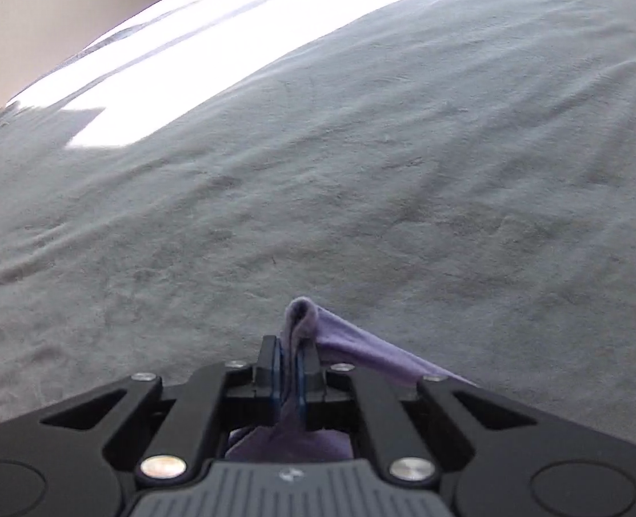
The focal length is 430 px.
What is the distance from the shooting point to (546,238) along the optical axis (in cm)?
22.8

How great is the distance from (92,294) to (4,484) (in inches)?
9.71

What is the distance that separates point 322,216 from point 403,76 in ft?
0.701

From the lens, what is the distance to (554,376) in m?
0.173

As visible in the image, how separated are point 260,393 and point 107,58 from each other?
82.1cm

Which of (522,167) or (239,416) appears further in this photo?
(522,167)

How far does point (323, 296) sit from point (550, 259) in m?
0.132

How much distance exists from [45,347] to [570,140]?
16.30 inches

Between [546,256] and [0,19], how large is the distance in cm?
168.6

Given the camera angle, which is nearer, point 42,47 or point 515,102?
point 515,102

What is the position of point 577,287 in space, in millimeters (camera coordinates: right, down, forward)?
(143, 17, 202)

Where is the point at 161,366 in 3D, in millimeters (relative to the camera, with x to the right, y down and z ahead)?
(-83, 59, 211)

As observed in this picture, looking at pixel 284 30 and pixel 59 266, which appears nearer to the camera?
pixel 59 266

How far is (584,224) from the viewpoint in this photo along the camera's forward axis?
0.230 m

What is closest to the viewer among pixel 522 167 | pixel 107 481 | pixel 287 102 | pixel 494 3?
pixel 107 481

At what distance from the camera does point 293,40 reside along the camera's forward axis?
1.713ft

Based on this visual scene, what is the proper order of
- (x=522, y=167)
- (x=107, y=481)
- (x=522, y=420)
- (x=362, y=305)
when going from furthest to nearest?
1. (x=522, y=167)
2. (x=362, y=305)
3. (x=522, y=420)
4. (x=107, y=481)

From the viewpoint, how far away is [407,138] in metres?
0.316

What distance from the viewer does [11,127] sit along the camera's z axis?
54.9 cm

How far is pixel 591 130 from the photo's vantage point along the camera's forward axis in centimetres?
29.1

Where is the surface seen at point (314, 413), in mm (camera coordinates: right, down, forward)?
(0, 36, 94)

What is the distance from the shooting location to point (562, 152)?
0.279 meters

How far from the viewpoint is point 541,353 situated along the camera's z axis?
18.3 centimetres
